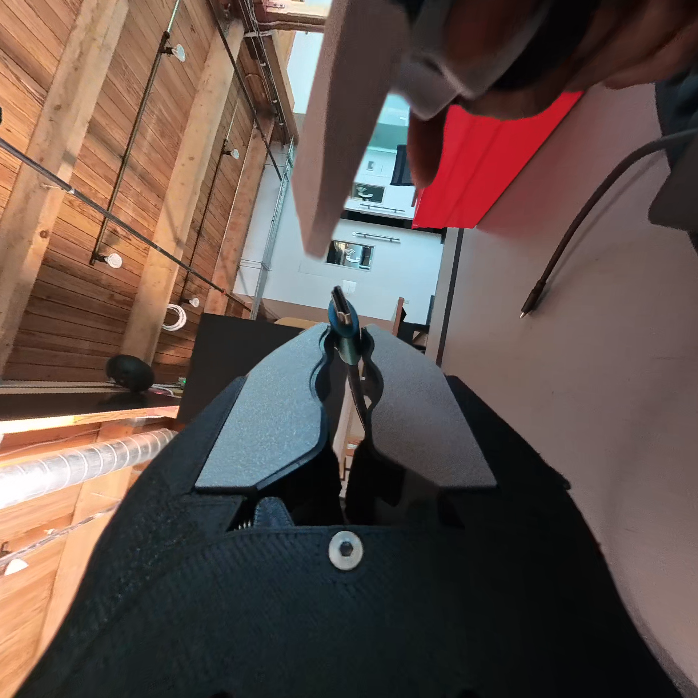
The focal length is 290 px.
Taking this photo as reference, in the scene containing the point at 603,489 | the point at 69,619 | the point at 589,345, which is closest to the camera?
the point at 69,619

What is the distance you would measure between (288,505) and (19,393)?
8.995ft

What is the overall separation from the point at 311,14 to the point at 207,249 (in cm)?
309.2

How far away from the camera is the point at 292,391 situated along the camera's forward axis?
3.48 inches

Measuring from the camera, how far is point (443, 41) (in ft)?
0.20

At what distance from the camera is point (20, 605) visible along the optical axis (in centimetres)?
255.1

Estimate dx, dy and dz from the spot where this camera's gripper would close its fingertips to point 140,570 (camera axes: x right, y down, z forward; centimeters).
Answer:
(-3.5, 4.8, -9.3)

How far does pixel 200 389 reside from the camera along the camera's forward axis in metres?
0.73

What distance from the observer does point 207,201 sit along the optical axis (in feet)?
13.22

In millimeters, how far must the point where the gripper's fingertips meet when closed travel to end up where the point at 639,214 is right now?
169

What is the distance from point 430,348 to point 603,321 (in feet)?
1.66

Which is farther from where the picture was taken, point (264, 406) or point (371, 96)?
point (264, 406)

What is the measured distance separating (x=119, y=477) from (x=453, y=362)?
12.215ft

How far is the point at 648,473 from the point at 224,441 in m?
0.17

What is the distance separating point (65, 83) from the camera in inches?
82.52

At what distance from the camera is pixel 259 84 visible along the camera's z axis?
175.08 inches

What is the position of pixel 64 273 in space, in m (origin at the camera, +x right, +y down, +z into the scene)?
(-2.360, -0.627, 2.433)

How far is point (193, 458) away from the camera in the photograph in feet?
0.23

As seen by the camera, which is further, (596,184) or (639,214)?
(596,184)

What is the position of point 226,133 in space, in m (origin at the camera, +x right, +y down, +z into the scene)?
(-1.732, -3.049, 4.145)

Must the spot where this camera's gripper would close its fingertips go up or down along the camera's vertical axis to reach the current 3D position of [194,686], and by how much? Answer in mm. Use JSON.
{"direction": "down", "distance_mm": 52}

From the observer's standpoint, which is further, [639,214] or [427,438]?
[639,214]

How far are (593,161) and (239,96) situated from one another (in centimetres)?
571.5

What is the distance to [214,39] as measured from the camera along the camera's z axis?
355.2cm

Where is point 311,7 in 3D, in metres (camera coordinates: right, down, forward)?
(-0.452, -4.069, 3.485)

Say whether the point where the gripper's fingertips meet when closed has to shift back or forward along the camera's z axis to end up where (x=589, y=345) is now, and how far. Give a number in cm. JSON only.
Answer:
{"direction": "forward", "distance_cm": 3.1}

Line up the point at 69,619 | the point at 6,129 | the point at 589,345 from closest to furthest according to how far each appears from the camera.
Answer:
the point at 69,619, the point at 589,345, the point at 6,129
